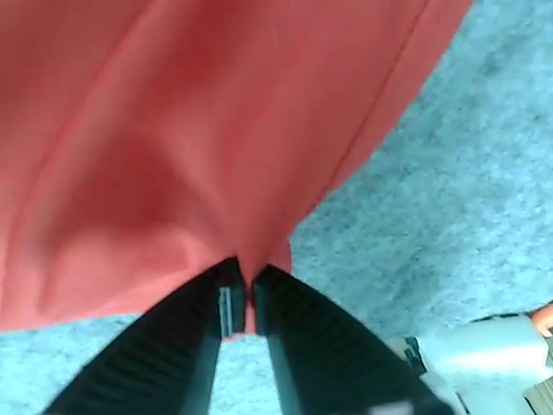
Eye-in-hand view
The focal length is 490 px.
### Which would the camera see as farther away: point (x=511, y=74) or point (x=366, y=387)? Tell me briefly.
Point (x=511, y=74).

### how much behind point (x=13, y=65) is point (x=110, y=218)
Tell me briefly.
Roughly 3.1 cm.

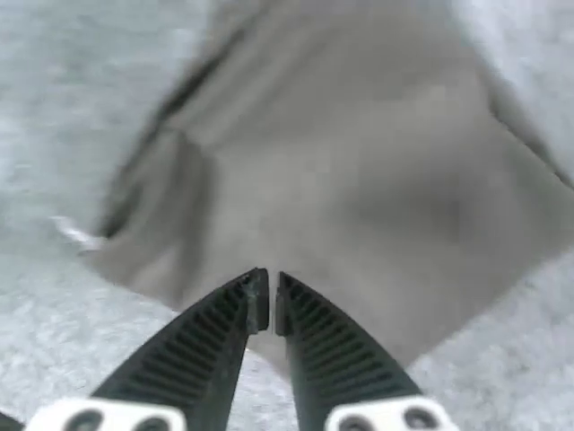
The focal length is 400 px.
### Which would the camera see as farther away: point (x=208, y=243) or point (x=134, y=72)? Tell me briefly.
Point (x=208, y=243).

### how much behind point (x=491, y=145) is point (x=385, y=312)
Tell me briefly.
Roughly 3.7 cm.

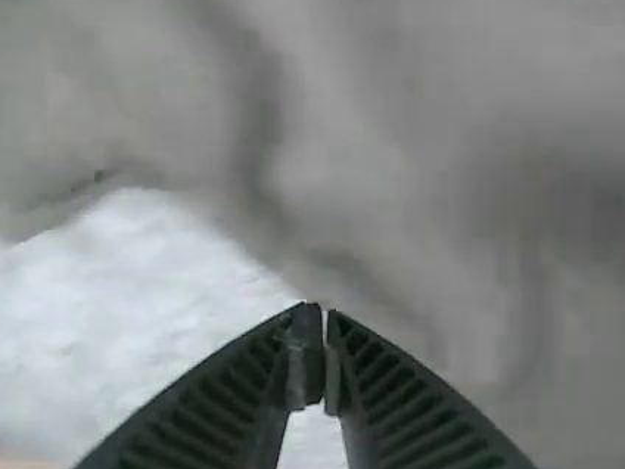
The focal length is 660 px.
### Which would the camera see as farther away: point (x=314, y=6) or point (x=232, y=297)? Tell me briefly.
Point (x=232, y=297).

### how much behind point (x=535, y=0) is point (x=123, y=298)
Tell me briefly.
Roughly 6.2 cm.

